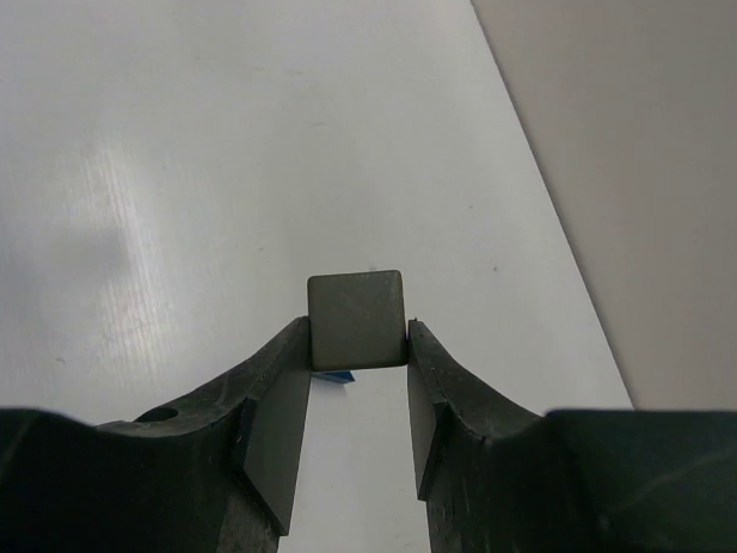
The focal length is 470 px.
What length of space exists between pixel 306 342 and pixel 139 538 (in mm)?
85

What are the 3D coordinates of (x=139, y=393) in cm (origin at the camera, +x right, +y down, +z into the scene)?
(-17.6, 9.0, 36.2)

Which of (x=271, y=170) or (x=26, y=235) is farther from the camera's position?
(x=271, y=170)

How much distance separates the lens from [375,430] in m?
0.44

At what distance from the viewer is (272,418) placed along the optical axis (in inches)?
3.72

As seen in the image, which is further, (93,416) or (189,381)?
(189,381)

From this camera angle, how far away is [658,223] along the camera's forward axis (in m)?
0.53

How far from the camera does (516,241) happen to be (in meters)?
0.59

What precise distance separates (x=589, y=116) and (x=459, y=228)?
221mm

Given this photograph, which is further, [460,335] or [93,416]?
[460,335]

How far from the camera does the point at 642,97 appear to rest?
510 mm

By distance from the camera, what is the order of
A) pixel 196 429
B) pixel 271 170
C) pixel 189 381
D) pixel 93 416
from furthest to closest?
pixel 271 170 > pixel 189 381 > pixel 93 416 > pixel 196 429

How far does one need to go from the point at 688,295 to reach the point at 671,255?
0.05 m

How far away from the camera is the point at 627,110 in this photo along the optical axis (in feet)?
1.73

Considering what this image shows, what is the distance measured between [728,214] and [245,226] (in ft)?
1.57

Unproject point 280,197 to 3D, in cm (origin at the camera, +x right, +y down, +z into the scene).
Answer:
(-8.6, -7.7, 46.0)

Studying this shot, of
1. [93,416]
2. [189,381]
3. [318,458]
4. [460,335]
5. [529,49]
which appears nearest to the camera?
[93,416]

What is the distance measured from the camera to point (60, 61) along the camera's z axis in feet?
1.32

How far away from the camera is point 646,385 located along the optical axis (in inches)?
22.88

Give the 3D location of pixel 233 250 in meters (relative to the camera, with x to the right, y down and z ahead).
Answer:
(-0.122, -0.024, 0.425)

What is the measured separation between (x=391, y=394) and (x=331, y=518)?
12.0 centimetres

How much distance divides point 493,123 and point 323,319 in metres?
0.57

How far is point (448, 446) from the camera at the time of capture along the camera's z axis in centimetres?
6.2
